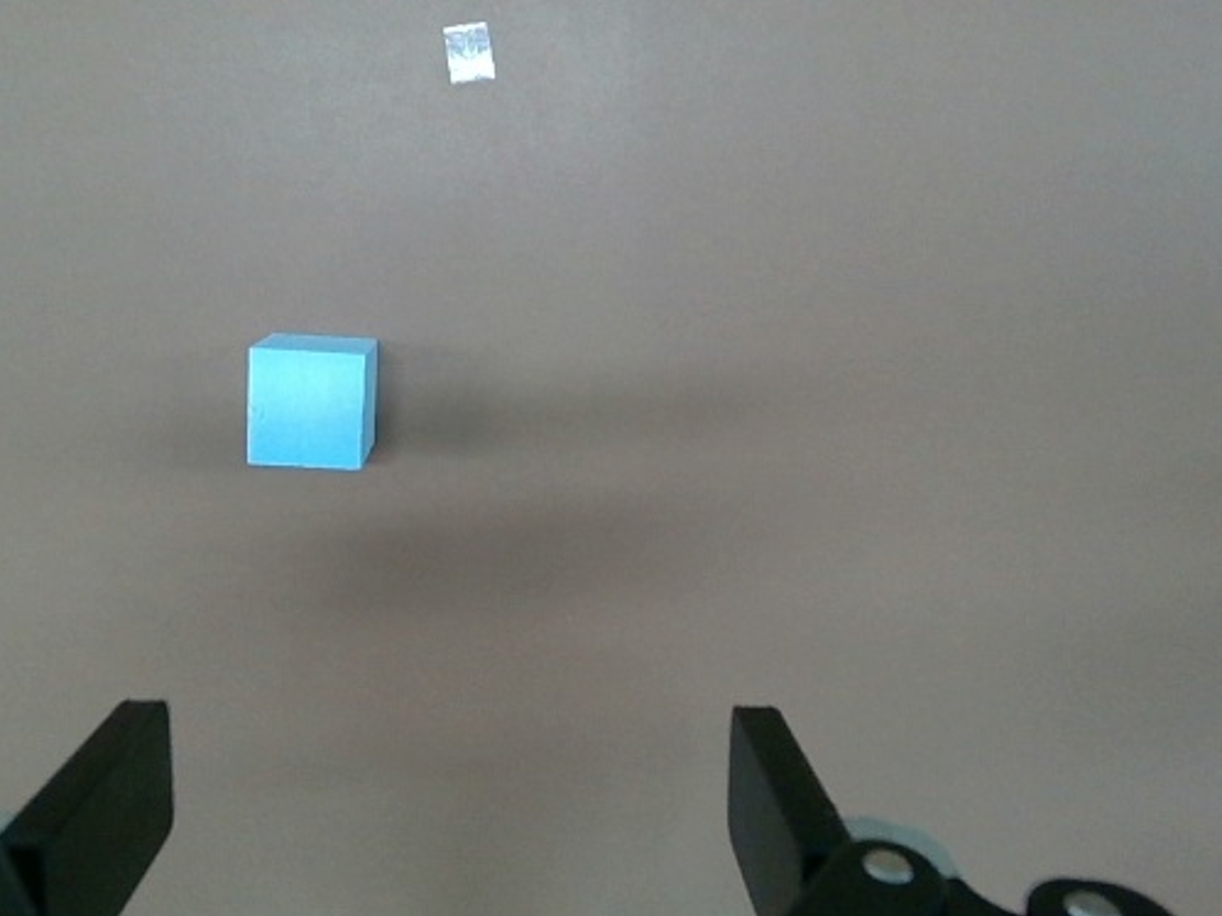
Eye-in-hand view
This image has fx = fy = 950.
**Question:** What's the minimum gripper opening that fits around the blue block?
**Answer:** From the image, the width of the blue block is estimated at 6.2 centimetres.

